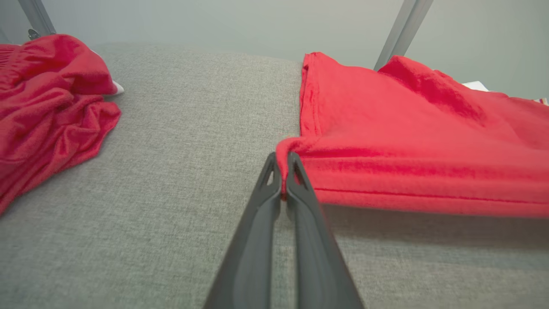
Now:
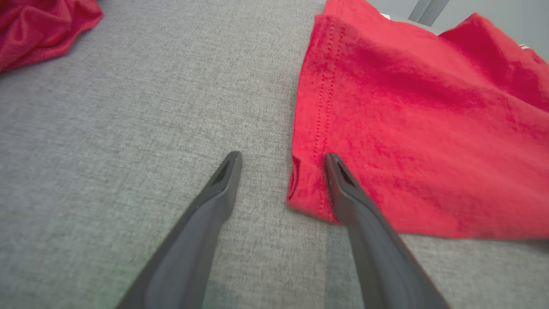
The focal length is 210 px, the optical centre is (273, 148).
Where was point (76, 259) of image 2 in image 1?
out of view
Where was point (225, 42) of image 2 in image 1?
[223, 128]
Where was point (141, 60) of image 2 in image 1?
[159, 155]
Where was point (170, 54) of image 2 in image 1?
[181, 146]
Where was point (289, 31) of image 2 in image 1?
[273, 109]
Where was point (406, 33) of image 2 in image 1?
[369, 95]
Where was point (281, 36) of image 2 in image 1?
[267, 115]
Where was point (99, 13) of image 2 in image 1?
[118, 113]
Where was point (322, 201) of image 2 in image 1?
moved
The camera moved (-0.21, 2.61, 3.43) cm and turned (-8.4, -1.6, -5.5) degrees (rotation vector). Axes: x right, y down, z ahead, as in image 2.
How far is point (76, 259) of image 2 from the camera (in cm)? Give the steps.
Match in image 1: out of view, so can't triangulate
Depth ≈ 6.9 cm
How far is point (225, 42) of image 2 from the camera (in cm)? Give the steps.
Match in image 1: (223, 128)
Lens distortion: small
Corrected for the turn = (223, 128) rotated by (8.4, 1.6, 5.5) degrees = (232, 92)
Shift in y = 92 - 42 = 50 px
Pixels from centre = 92 - 148 = -56 px
Depth = (focal length × move down - pixels from centre × move ahead) / shift = (210 × 2.61 - (-56) × 3.43) / 50 = (548.1 - (-192.08)) / 50 = 740.18 / 50 = 14.8 cm
